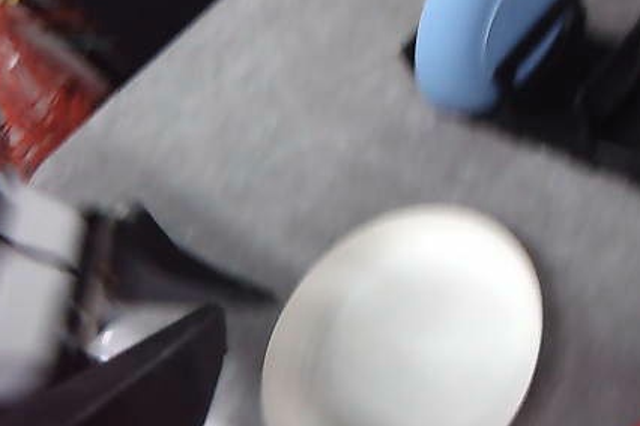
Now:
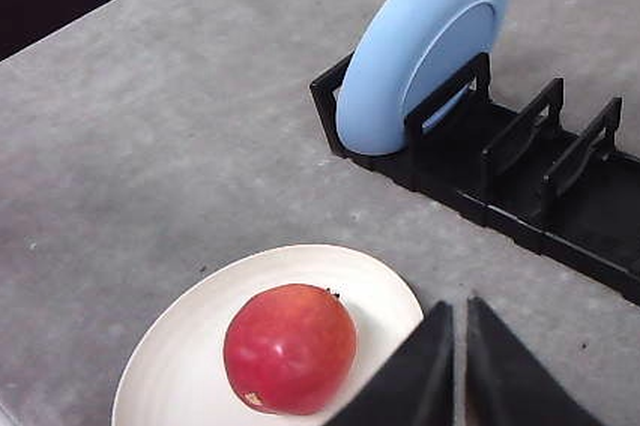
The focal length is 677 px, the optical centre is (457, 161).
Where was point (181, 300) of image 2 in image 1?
[310, 275]
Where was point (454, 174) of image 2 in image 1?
[559, 119]
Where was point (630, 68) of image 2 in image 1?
out of view
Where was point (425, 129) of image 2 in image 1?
[520, 79]
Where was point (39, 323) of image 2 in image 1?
hidden
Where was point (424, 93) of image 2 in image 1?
[512, 40]
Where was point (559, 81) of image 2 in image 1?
out of view
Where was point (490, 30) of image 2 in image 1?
out of view
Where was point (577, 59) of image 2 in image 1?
out of view
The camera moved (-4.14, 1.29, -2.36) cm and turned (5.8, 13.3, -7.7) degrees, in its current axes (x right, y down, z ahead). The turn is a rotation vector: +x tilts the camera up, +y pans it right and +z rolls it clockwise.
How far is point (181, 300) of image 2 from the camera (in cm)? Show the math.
In image 1: (310, 275)
Lens distortion: small
With the camera's turn undone = (310, 275) rotated by (-5.8, -13.3, 7.7) degrees = (107, 326)
Parallax in x = 107 - 181 = -74 px
Pixels from centre = 107 - 457 = -350 px
Depth = (focal length × move right - pixels from centre × move ahead) / parallax = (677 × (-4.14) - (-350) × (-2.36)) / (-74) = (-2802.78 - 826) / (-74) = -3628.78 / (-74) = 49.0 cm
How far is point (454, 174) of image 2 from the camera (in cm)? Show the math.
In image 1: (559, 119)
Lens distortion: small
With the camera's turn undone = (559, 119) rotated by (-5.8, -13.3, 7.7) degrees = (401, 191)
Parallax in x = 401 - 454 = -53 px
Pixels from centre = 401 - 457 = -56 px
Depth = (focal length × move right - pixels from centre × move ahead) / parallax = (677 × (-4.14) - (-56) × (-2.36)) / (-53) = (-2802.78 - 132.16) / (-53) = -2934.94 / (-53) = 55.4 cm
